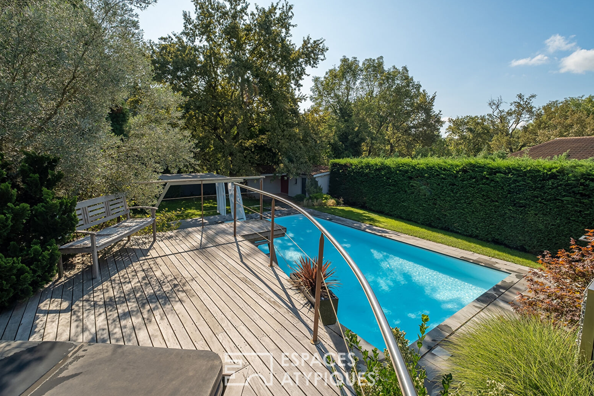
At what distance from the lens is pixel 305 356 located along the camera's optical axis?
2.43m

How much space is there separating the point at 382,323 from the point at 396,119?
1115 inches

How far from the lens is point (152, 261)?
459 cm

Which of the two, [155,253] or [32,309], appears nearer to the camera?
[32,309]

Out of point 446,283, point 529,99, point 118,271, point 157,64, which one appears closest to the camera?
point 118,271

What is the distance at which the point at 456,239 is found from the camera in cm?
978

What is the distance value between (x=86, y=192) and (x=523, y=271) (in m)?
10.4

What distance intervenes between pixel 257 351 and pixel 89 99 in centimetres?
489

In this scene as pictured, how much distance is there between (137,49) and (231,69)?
29.1 ft

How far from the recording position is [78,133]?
423 centimetres

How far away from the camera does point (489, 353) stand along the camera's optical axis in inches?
99.7

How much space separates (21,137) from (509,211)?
1215 cm

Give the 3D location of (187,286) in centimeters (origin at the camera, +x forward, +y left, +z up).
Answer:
(371, 151, -122)

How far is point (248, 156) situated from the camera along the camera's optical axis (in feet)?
54.6

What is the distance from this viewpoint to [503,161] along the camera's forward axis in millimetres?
9162

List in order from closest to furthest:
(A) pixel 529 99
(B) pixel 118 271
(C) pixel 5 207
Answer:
(C) pixel 5 207, (B) pixel 118 271, (A) pixel 529 99

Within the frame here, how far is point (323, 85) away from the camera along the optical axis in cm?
2707

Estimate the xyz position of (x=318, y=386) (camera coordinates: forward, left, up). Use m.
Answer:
(2.13, -0.17, -1.50)

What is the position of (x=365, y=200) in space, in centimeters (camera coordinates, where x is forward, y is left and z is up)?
(1520, -391, -13)

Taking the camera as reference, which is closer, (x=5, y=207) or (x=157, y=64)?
(x=5, y=207)

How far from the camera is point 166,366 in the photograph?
4.58ft

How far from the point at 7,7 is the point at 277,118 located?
1230 centimetres

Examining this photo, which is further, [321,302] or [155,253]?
[155,253]
